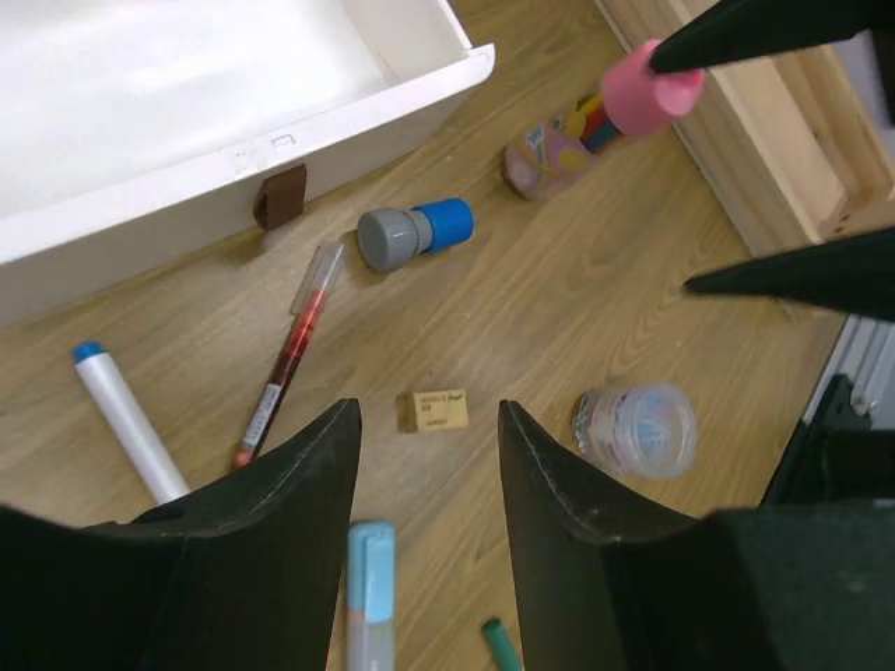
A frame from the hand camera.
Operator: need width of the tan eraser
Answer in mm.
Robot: 21 mm
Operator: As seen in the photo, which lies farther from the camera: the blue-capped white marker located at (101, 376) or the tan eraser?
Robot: the tan eraser
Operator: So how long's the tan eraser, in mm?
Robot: 34 mm
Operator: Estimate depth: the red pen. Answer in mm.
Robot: 291 mm
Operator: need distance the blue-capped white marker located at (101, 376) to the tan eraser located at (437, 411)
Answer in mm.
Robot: 161 mm
